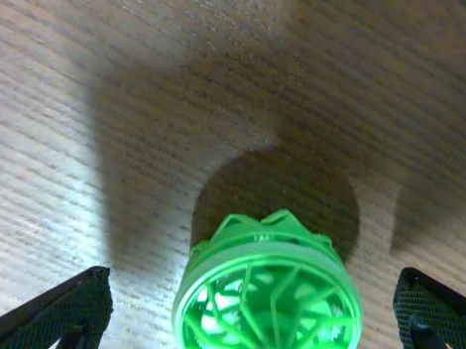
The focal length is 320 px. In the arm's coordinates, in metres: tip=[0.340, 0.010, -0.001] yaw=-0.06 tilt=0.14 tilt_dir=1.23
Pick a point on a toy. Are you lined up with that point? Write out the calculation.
Toy: pixel (267, 289)
Going straight down, the gripper lands at: (244, 285)
Offset right in the image ≈ 0.005 m
Offset up in the image ≈ 0.009 m
Image right, in the arm's axes = (cos(yaw), sin(yaw)) = (cos(-0.06), sin(-0.06)) = (0.998, -0.060)
Image up, in the arm's axes = (-sin(yaw), cos(yaw)) = (0.060, 0.998)
Move = offset right × image right + offset up × image up = 0.005 × (0.998, -0.060) + 0.009 × (0.060, 0.998) = (0.006, 0.009) m
New position = tip + move = (0.340, 0.010) + (0.006, 0.009) = (0.346, 0.019) m
Distance to move = √(0.006² + 0.009²) = 0.011 m
Lined up (within 0.02 m)? 0.011 < 0.02, so yes
